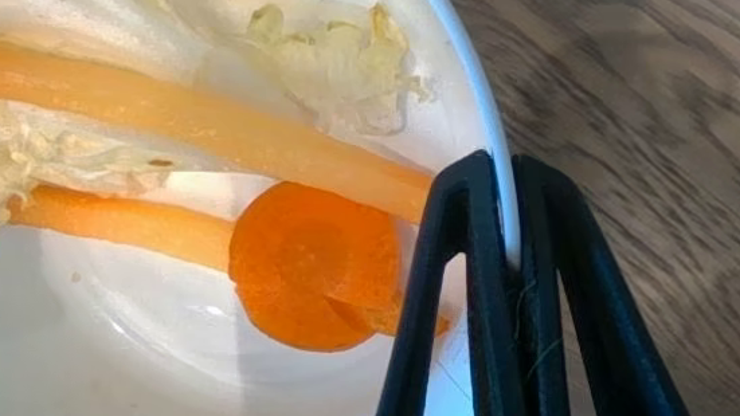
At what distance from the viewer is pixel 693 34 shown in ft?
1.574

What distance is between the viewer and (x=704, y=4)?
0.473 metres

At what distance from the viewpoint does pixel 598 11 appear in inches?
19.57

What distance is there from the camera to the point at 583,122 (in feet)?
1.709

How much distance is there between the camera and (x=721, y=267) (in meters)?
0.515

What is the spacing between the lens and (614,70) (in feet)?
1.653
